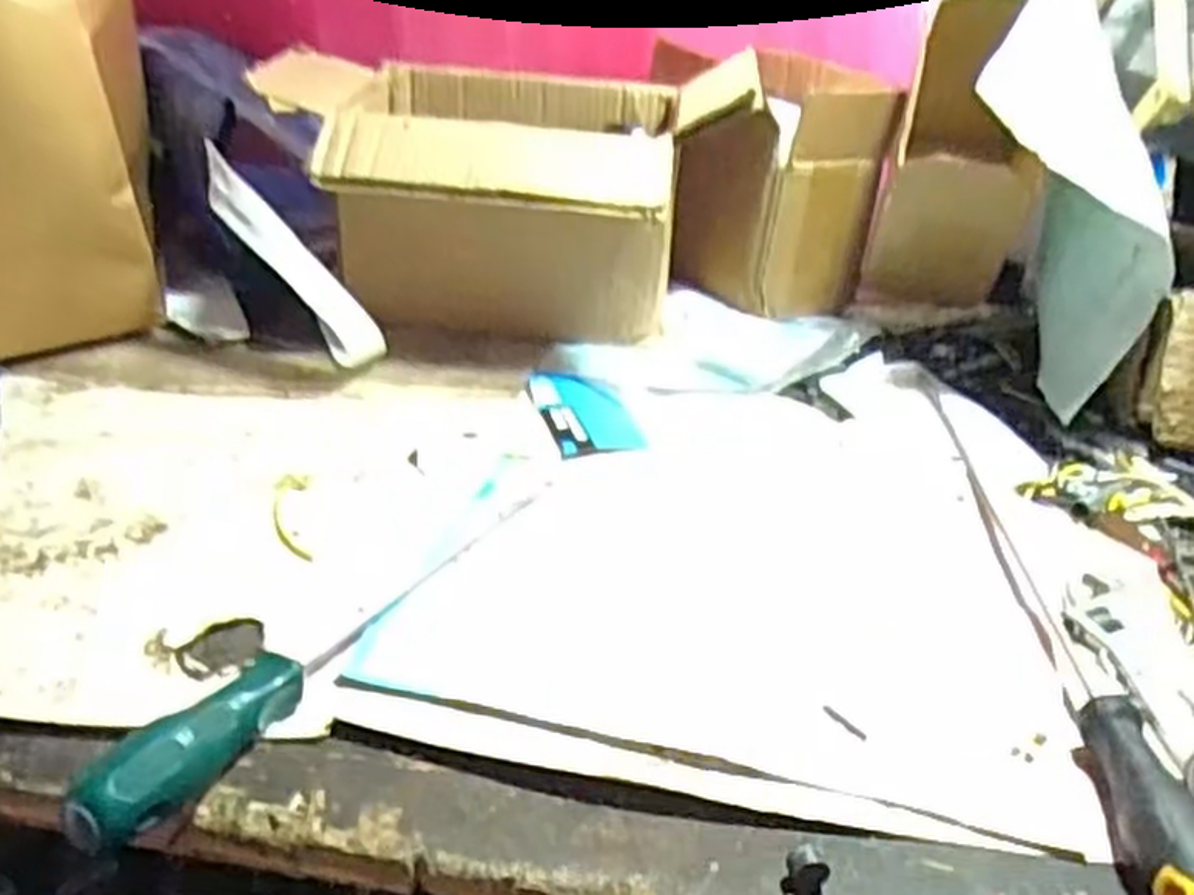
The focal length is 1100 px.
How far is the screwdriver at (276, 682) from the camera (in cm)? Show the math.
Edge pixels: (61, 803), (530, 501)
Physical size parallel to the image plane ~ 22.8 cm
Apparent size = sqrt((530 - 61)**2 + (803 - 501)**2) = 558 px
Distance from the camera = focal length * physical size / apparent size = 1100 * 22.8 / 558 = 44.9 cm
